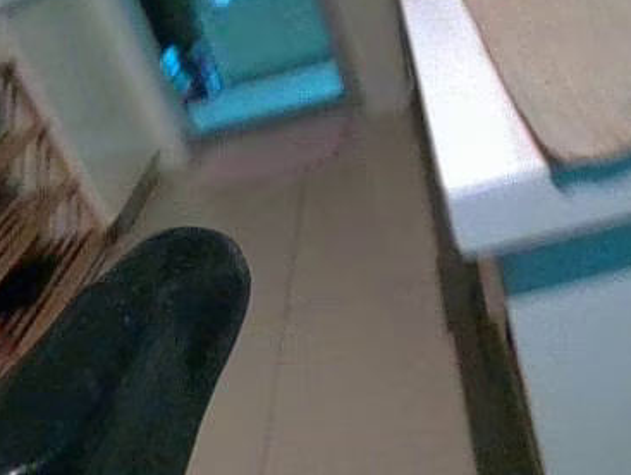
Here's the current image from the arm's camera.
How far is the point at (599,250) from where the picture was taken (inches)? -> 11.2 in
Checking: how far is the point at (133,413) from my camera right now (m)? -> 0.071 m
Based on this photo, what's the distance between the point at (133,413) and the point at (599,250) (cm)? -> 25.4 cm
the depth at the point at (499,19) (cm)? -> 43.6 cm
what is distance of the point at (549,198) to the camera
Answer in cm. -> 27.6 cm
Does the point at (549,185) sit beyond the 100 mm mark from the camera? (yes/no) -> yes
